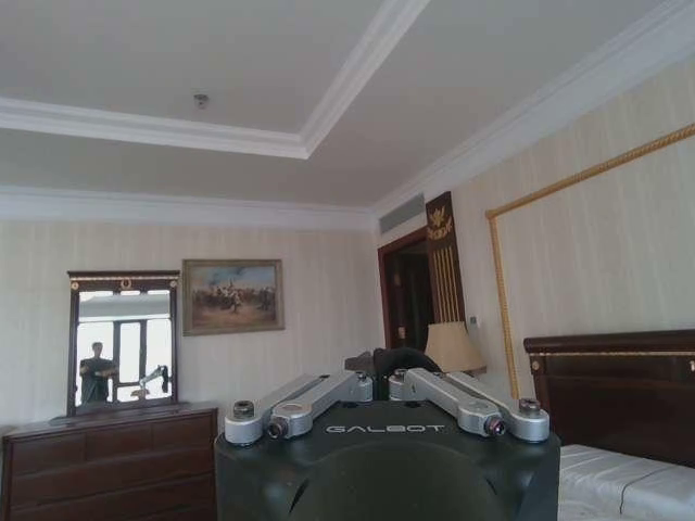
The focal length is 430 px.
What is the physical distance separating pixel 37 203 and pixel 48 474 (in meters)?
1.847

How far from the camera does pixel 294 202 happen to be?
3825 millimetres

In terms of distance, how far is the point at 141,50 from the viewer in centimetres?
193.5

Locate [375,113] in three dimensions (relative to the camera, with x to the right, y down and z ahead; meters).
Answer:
(0.145, -0.872, 2.435)

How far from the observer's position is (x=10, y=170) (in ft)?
8.976

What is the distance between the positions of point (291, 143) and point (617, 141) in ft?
6.164

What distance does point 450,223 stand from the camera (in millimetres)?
3074

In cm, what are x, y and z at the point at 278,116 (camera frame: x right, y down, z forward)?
(-43.4, -91.5, 260.8)

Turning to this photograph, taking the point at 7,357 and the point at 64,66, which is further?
the point at 7,357

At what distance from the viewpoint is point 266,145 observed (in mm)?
2806

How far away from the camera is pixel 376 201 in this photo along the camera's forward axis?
3977 mm

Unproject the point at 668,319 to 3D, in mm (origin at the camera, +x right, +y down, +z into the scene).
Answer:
(1325, 221, 1767)

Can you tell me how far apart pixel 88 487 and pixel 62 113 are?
7.023 feet

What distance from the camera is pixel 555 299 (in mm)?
2275

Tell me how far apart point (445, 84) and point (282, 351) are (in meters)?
2.417

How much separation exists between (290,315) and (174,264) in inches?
40.54

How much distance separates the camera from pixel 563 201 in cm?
223.7

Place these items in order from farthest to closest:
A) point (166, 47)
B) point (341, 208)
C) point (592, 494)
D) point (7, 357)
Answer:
1. point (341, 208)
2. point (7, 357)
3. point (166, 47)
4. point (592, 494)

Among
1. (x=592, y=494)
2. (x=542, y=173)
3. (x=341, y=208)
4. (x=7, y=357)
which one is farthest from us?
(x=341, y=208)

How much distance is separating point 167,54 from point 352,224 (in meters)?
2.367

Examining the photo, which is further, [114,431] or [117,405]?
[117,405]

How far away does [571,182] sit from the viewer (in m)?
2.186

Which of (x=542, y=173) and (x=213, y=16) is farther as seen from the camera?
(x=542, y=173)
